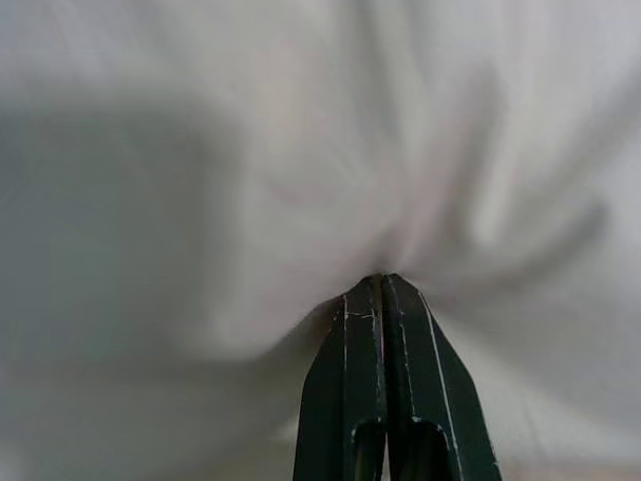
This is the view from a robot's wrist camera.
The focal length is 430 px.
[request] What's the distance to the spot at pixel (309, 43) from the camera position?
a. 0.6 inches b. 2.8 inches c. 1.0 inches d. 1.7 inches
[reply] b
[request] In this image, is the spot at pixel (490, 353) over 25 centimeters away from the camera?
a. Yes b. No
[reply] b
